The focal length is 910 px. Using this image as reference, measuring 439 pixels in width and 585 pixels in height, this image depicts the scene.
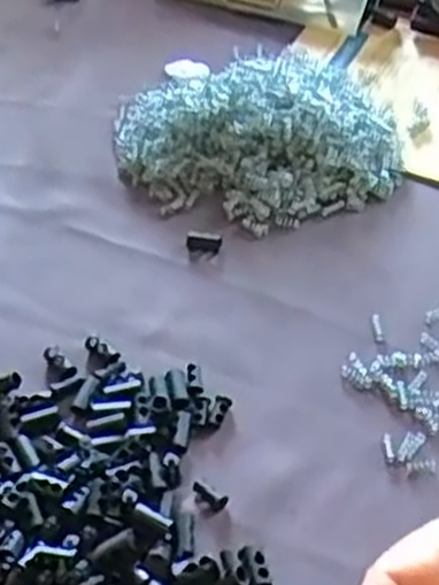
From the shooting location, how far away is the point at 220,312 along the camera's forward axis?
463mm

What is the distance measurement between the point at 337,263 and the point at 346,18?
212mm

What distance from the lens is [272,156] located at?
51.2cm

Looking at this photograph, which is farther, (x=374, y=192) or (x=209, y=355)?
(x=374, y=192)

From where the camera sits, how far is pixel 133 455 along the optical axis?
397 millimetres

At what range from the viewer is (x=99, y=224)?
0.513m

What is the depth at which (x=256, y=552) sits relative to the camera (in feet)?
1.216

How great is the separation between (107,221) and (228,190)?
7.0cm

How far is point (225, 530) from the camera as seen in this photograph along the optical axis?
0.381 meters

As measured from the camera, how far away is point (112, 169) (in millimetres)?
538

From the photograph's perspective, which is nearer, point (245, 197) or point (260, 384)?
point (260, 384)

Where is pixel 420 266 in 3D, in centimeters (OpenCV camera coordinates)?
(10.5, -1.3, 48.1)

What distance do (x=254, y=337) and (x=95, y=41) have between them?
0.289 metres

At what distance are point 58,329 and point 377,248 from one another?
174 mm

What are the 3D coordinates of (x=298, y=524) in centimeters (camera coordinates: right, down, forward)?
(3.3, 9.9, 38.4)

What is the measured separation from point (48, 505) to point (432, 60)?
37.5cm

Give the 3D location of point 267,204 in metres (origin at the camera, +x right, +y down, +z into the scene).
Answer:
(0.026, -0.048, 0.504)

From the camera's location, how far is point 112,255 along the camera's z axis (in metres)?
0.500

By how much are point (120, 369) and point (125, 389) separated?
14 millimetres

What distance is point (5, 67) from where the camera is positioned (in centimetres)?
61.4
